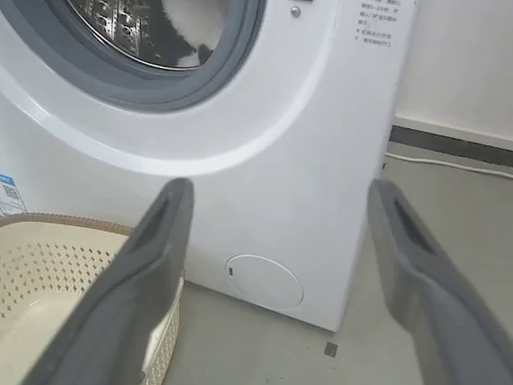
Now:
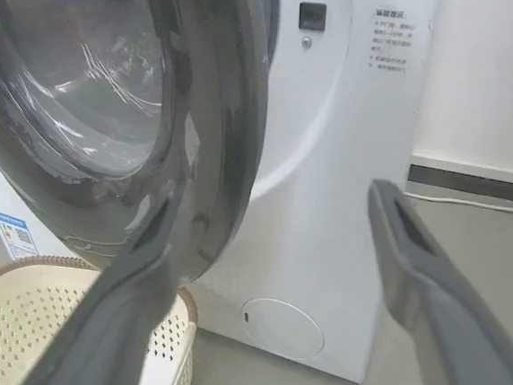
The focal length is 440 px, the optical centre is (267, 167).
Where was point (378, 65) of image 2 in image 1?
[363, 39]
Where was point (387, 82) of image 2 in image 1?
[372, 55]
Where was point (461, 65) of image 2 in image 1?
[447, 29]
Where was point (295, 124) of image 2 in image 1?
[281, 91]
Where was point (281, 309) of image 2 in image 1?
[264, 264]
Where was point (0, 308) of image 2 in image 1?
out of view
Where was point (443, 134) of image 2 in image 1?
[425, 96]
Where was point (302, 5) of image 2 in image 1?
out of view
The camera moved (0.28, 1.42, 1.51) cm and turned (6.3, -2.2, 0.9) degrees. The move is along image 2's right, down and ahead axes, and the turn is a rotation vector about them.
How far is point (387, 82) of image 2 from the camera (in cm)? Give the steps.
Same point in image 1: (372, 55)
Lens distortion: small
Corrected for the turn = (372, 55) rotated by (-6.3, 2.2, -0.9) degrees = (386, 103)
Shift in y = 103 - 82 = 21 px
Pixels from centre = 103 - 167 = -64 px
Depth = (focal length * move down - pixels from centre * move ahead) / shift = (440 * 1.42 - (-64) * 1.51) / 21 = (624.8 - (-96.64)) / 21 = 721.44 / 21 = 34.4 cm
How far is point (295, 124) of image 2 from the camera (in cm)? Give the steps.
Same point in image 1: (281, 91)
Lens distortion: small
Corrected for the turn = (281, 91) rotated by (-6.3, 2.2, -0.9) degrees = (297, 140)
Shift in y = 140 - 124 = 16 px
Pixels from centre = 140 - 167 = -27 px
Depth = (focal length * move down - pixels from centre * move ahead) / shift = (440 * 1.42 - (-27) * 1.51) / 16 = (624.8 - (-40.77)) / 16 = 665.57 / 16 = 41.6 cm
